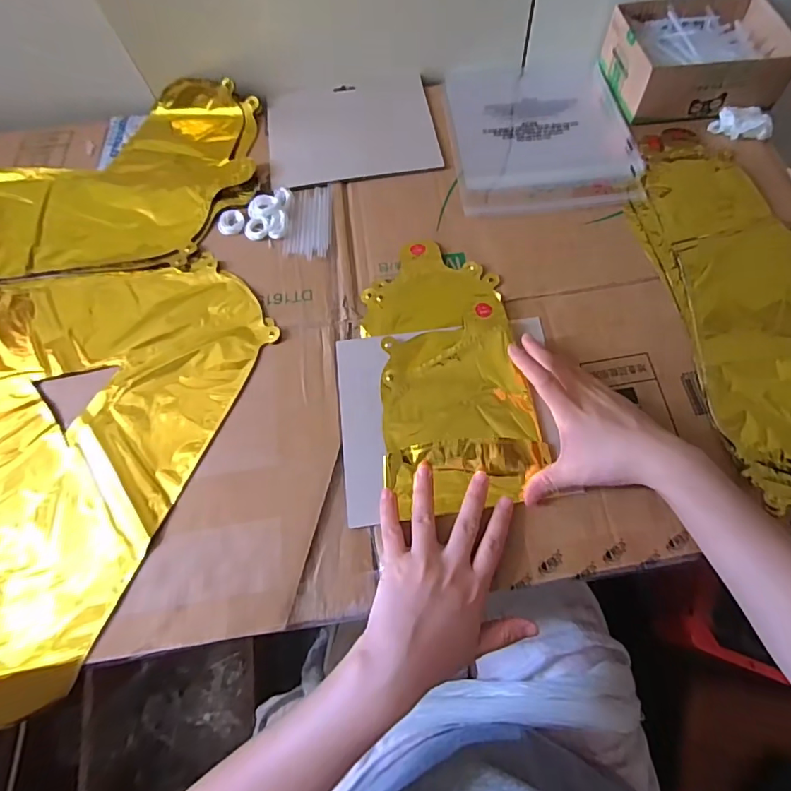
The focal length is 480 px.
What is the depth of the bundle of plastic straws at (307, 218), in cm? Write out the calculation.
Edge pixels: (307, 189), (307, 260)
Physical span: about 7.4 cm
Apparent span = 260 - 189 = 71 px
Depth = focal length * physical span / apparent span = 480 * 7.4 / 71 = 50.0 cm
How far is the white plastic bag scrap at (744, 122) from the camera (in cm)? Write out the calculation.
Edge pixels: (707, 126), (773, 127)
Physical span: about 7.7 cm
Apparent span = sqrt((773 - 707)^2 + (127 - 126)^2) = 66 px
Depth = focal length * physical span / apparent span = 480 * 7.7 / 66 = 56.0 cm
